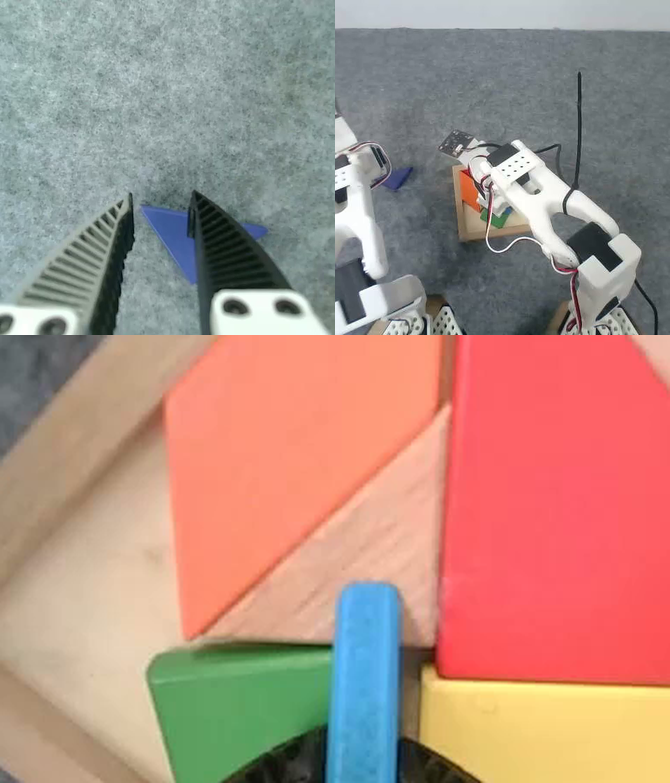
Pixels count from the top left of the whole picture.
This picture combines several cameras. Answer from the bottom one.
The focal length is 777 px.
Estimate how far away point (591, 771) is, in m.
0.12
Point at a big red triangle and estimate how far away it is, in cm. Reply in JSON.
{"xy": [586, 511], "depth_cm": 10.7}
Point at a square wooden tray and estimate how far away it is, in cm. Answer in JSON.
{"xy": [89, 425], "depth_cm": 10.5}
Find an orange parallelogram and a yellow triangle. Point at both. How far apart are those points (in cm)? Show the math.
Orange parallelogram: at (304, 410), depth ≈ 10.2 cm
Yellow triangle: at (605, 769), depth ≈ 12.3 cm
Difference in the image plane ≈ 6.7 cm
Depth difference = 12.3 - 10.2 = 2.1 cm
Distance = √(difference in the image plane² + depth difference²) = √(6.7² + 2.1²) = 7.0 cm
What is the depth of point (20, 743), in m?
0.13
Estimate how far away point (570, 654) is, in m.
0.12
